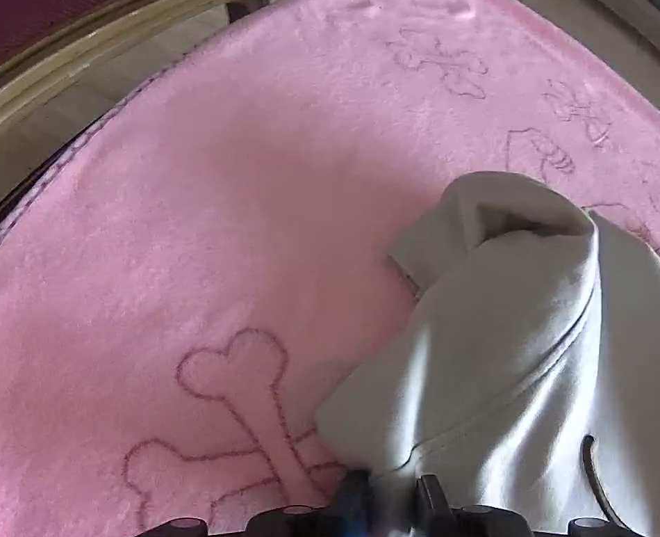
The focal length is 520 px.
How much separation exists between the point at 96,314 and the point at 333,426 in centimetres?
8.3

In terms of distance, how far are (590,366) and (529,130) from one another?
18.1cm

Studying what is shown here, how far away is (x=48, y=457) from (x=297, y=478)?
75 millimetres

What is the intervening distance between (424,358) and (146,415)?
8.4 cm

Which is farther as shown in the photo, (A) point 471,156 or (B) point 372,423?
(A) point 471,156

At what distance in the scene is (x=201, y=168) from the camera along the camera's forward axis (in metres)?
0.201

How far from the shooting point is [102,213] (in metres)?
0.177

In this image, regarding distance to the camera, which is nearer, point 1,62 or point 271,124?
point 1,62

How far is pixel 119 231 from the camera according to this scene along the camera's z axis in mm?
175

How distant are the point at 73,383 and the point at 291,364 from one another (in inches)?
2.75

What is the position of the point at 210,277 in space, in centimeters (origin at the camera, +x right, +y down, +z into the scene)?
(-4.0, 0.2, 17.2)

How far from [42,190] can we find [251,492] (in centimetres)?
13.3

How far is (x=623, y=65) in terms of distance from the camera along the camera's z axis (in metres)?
1.470

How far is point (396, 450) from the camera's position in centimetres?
13.4

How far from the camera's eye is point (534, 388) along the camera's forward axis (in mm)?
144

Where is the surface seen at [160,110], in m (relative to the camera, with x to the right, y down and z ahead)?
(-0.075, -0.071, 0.212)

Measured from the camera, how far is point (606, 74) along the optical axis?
0.381m

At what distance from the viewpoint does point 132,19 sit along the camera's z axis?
210mm

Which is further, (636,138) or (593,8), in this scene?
(593,8)

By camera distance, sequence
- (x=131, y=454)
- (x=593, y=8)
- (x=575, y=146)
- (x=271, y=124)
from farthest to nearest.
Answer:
(x=593, y=8)
(x=575, y=146)
(x=271, y=124)
(x=131, y=454)

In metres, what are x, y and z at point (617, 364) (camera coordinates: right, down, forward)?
(0.110, 0.034, 0.175)

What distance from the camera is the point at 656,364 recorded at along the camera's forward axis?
0.565ft

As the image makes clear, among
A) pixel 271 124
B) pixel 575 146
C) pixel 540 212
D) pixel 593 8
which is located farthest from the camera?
pixel 593 8
